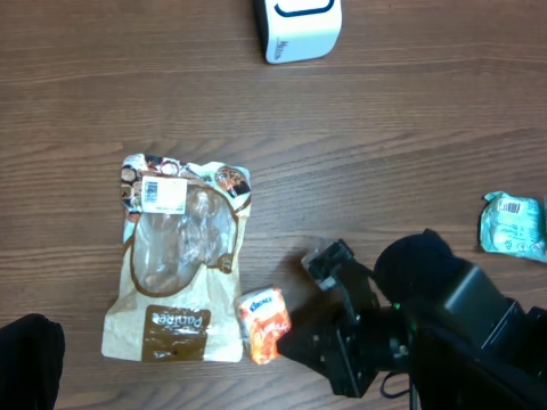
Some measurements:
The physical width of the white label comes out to 2.0 inches.
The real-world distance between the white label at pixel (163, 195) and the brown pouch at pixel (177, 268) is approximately 3.3 inches.
